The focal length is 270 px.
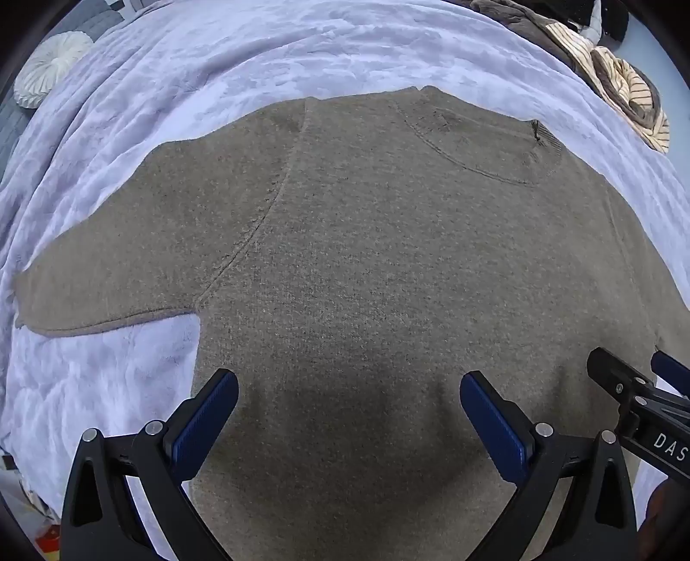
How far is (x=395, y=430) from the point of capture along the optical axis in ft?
0.379

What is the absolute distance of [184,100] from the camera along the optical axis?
217mm

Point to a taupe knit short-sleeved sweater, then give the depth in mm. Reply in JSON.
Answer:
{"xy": [367, 258], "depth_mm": 142}

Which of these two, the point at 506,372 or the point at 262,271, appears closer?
the point at 506,372

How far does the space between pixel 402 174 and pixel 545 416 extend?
171 mm

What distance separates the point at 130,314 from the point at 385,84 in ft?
0.939

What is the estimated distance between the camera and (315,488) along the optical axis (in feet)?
0.349

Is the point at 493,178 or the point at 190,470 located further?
the point at 493,178

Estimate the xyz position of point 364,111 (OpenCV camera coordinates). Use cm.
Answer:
(1.4, -14.2, 17.4)

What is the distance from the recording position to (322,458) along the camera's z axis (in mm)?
112

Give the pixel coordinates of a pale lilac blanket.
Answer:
(194, 64)

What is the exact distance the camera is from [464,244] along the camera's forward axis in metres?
0.141

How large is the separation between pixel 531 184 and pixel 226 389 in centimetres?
23.5

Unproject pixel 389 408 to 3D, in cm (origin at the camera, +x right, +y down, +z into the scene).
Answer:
(2.1, 5.5, 12.0)

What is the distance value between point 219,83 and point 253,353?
11.72 inches

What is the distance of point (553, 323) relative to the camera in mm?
123

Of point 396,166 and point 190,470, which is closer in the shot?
point 190,470

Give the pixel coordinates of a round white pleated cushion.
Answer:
(49, 67)

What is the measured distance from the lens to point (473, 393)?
0.311 ft

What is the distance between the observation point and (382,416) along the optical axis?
0.118 metres
